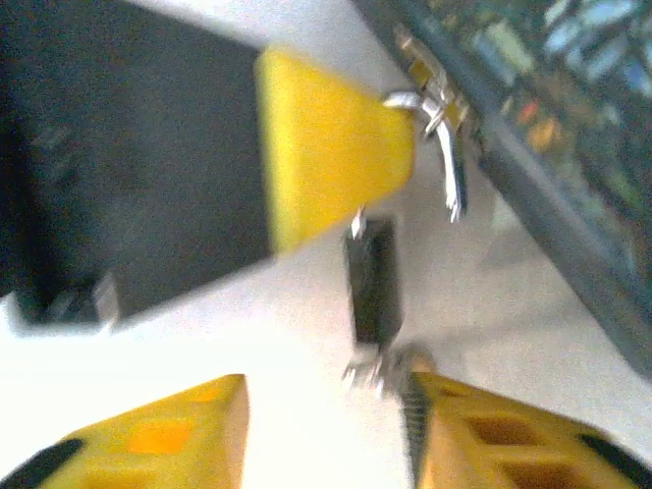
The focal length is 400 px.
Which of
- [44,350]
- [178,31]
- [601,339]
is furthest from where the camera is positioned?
[44,350]

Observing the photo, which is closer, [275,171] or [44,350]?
[275,171]

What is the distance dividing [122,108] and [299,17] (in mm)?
110

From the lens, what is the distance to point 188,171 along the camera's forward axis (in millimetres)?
67

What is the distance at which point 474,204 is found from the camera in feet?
0.406

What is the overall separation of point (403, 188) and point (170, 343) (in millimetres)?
116

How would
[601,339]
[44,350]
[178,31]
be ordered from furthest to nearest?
1. [44,350]
2. [601,339]
3. [178,31]

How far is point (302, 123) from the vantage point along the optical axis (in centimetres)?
6.6

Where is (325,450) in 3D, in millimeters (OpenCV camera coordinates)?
(2, 72, 141)

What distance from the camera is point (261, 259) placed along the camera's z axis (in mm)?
72

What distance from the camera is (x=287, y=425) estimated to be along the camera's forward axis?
0.482ft

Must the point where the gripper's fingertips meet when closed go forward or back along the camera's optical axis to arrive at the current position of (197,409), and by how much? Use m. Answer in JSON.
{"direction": "back", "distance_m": 0.020}

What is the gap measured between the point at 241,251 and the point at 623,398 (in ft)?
0.362

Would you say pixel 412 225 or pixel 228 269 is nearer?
pixel 228 269

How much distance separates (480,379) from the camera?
0.122 m

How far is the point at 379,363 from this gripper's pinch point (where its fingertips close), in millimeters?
43

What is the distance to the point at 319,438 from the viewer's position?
0.465 ft

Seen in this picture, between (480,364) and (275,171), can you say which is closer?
(275,171)

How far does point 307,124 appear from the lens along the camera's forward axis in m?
0.067

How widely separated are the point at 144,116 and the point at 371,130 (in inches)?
1.61

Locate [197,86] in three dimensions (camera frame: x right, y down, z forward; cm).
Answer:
(-2.0, -2.5, 6.3)

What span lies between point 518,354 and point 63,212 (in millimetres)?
121

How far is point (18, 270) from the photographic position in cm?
7.2

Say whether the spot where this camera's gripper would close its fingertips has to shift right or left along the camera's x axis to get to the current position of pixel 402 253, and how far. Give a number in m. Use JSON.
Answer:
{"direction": "right", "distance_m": 0.025}

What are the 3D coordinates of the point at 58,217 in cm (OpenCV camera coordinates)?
(-4.8, -0.5, 7.2)

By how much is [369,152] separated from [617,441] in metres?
0.105

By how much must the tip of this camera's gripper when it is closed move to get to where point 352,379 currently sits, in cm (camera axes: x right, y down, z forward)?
(0.9, 1.1, 4.5)
